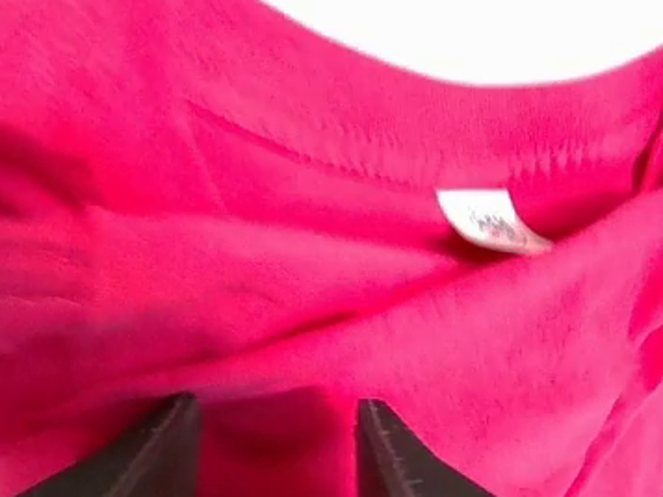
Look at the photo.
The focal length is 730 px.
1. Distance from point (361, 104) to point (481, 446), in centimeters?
9.0
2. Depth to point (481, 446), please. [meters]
0.185
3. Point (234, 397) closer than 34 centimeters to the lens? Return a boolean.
True
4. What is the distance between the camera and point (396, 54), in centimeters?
17.5
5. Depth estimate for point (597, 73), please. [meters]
0.212
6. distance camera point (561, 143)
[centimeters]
20.1
